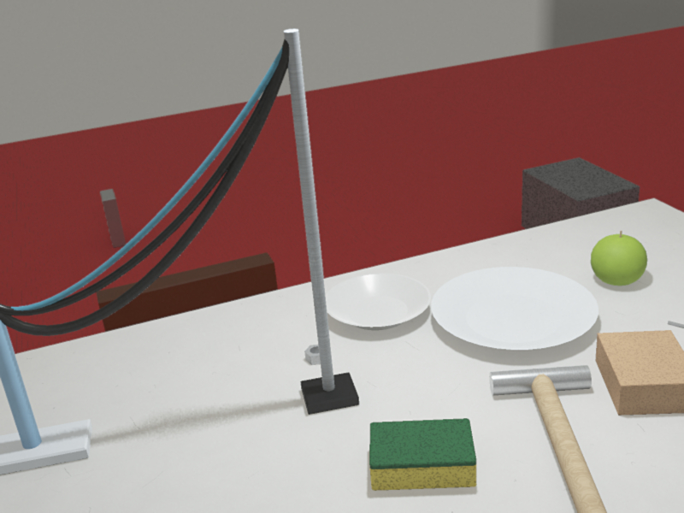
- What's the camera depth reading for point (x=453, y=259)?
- 1221 mm
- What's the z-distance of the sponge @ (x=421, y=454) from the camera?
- 781 mm
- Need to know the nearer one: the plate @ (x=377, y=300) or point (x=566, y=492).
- Point (x=566, y=492)
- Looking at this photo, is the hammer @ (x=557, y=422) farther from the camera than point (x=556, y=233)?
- No
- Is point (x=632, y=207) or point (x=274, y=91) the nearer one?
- Point (x=274, y=91)
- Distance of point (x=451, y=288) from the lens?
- 1101 mm
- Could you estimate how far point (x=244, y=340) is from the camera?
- 1059 mm
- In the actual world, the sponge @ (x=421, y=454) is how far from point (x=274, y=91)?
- 380 mm
